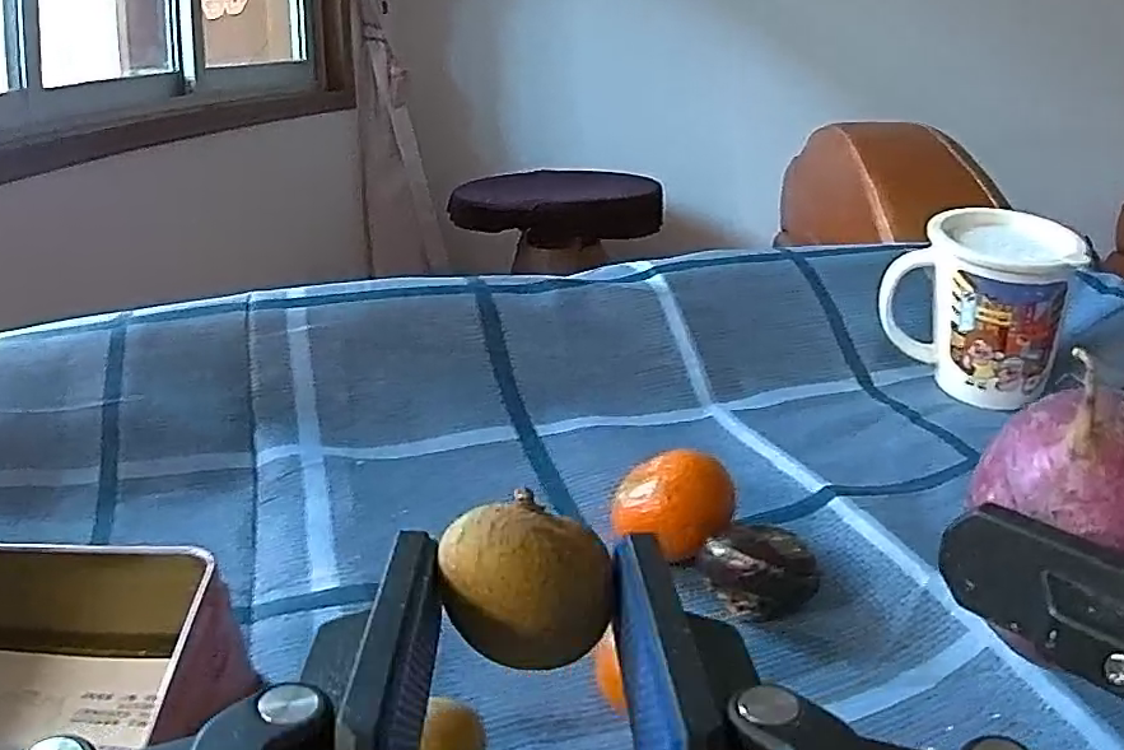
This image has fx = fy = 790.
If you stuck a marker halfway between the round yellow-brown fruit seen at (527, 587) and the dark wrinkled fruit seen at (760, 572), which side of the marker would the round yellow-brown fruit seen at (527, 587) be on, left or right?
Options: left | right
left
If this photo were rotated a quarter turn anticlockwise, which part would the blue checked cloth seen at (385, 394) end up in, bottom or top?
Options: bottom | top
bottom
